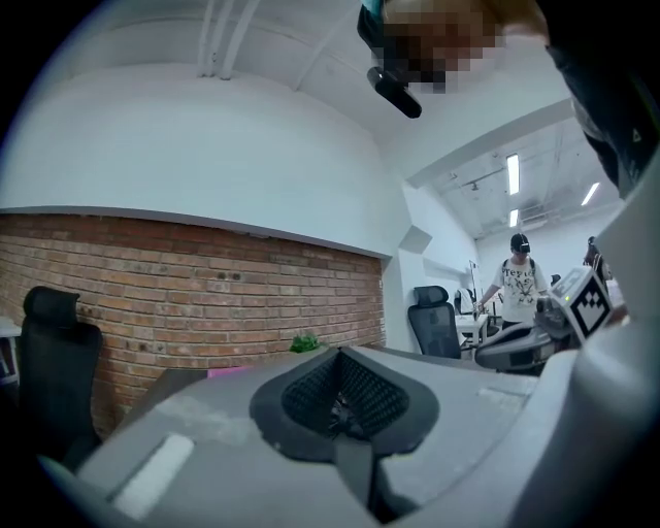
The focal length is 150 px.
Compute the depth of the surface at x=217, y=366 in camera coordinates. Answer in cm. About 52.6 cm
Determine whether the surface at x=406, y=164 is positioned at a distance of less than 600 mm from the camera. No
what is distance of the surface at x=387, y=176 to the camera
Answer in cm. About 127.7 cm
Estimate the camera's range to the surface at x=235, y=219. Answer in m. About 0.595 m
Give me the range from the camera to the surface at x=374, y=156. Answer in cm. About 145.2 cm
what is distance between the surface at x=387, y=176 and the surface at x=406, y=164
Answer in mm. About 225 mm
